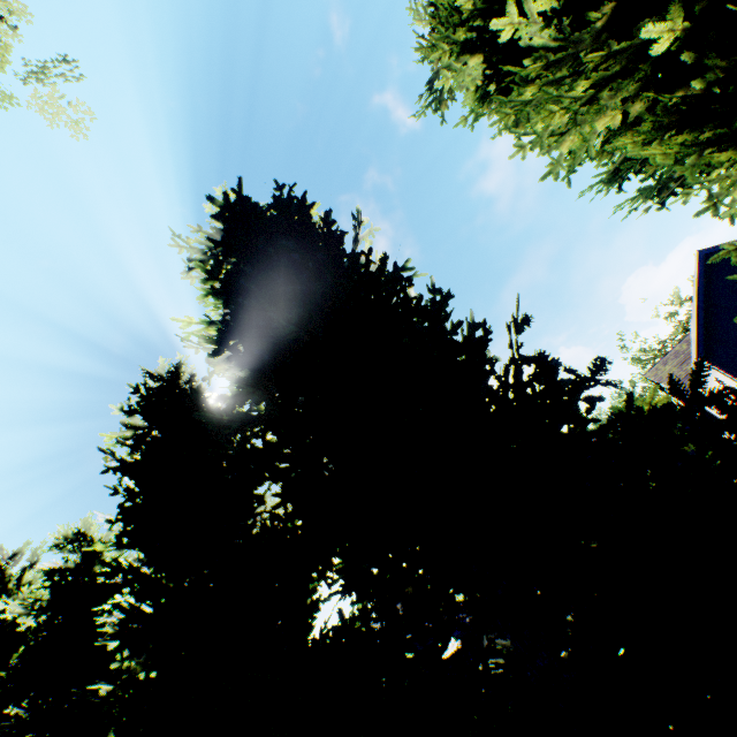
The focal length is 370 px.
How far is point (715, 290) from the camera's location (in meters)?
22.2

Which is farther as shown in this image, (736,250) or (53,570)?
(53,570)

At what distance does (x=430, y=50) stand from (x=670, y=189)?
5750 mm

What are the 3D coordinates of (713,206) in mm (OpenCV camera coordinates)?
(5086, -2386, 5434)

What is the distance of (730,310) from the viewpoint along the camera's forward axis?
2158cm

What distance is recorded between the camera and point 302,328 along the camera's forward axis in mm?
3543

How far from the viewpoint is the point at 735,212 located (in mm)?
4746

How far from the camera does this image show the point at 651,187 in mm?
4801

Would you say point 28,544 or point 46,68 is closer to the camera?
point 46,68

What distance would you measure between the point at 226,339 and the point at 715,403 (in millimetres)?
4726

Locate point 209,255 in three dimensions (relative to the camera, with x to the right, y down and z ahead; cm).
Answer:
(-312, -222, 721)

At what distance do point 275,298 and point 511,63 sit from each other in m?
6.14

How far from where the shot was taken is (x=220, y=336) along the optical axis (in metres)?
4.46

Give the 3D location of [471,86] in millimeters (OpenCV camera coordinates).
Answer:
(1905, -5205, 6812)

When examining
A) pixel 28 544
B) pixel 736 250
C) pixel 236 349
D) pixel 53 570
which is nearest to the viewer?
pixel 236 349

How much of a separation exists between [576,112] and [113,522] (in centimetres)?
996

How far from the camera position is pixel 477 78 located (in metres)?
7.16

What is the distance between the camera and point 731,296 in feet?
71.2

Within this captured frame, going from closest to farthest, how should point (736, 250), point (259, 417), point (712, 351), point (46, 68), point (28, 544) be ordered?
point (259, 417)
point (736, 250)
point (46, 68)
point (28, 544)
point (712, 351)

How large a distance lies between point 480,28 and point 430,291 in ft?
16.1

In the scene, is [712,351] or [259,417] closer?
[259,417]

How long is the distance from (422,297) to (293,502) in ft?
9.61

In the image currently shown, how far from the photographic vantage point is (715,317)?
21938 millimetres
